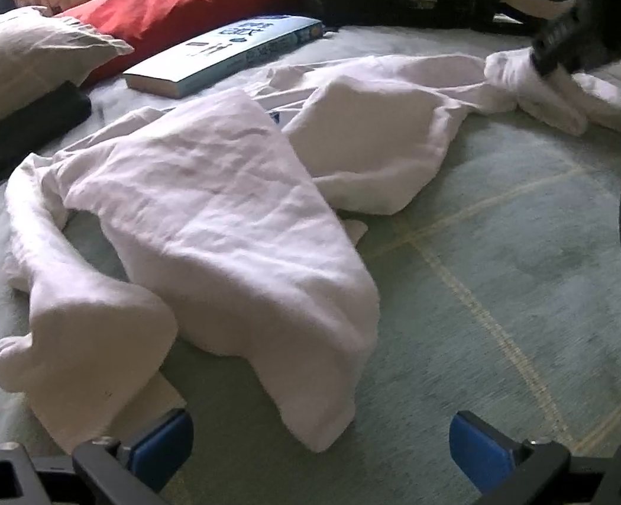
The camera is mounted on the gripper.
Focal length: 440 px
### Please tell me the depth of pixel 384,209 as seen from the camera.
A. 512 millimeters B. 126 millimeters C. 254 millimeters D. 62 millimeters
C. 254 millimeters

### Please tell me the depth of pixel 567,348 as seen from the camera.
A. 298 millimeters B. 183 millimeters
B. 183 millimeters

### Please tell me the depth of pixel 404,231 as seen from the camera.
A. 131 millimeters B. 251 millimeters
B. 251 millimeters

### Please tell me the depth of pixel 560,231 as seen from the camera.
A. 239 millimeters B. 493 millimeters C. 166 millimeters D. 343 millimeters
A. 239 millimeters

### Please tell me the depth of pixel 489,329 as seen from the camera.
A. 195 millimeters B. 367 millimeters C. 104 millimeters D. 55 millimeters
A. 195 millimeters

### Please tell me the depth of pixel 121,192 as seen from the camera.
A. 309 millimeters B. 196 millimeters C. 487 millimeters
B. 196 millimeters

